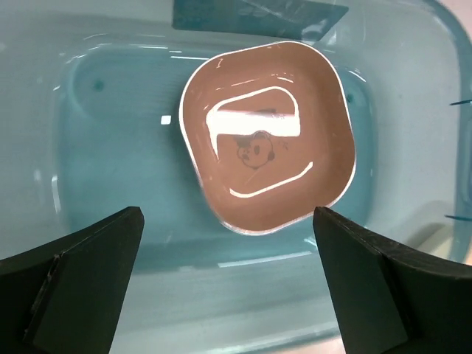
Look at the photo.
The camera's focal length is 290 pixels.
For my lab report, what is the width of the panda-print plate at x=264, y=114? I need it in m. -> 0.136
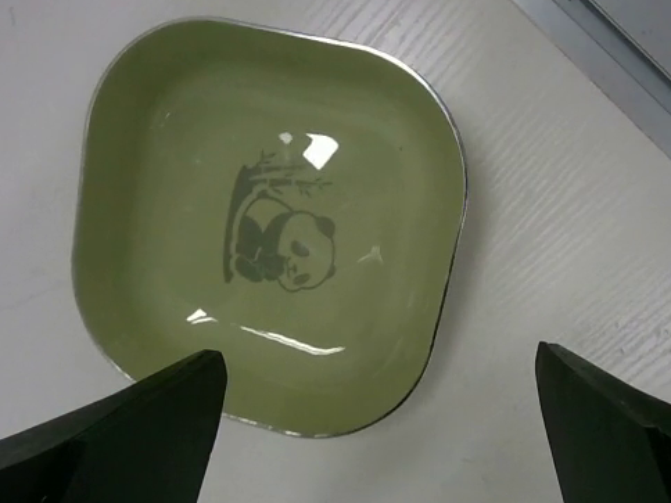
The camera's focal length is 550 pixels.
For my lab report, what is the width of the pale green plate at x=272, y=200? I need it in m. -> 0.142
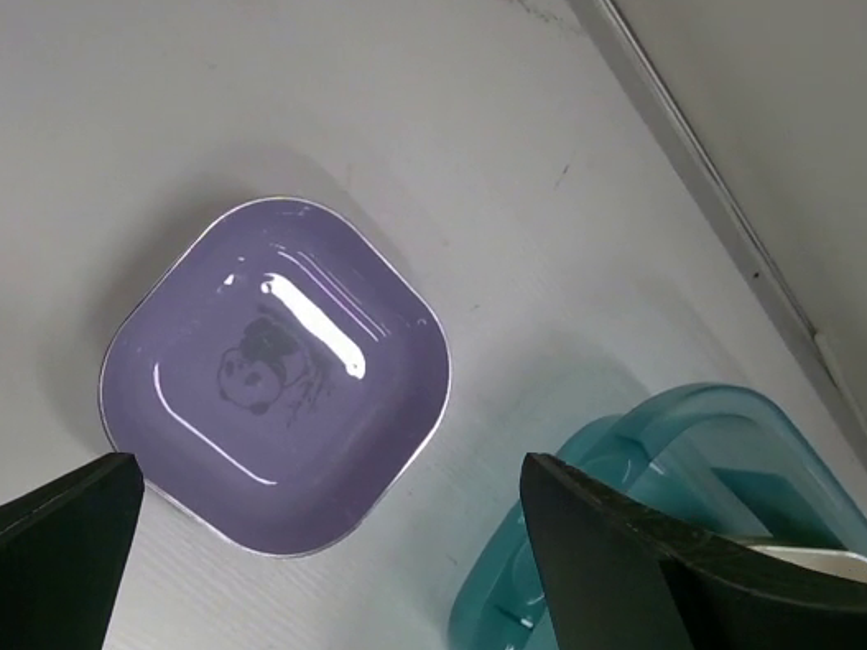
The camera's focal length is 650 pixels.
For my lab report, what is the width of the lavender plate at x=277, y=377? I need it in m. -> 0.143
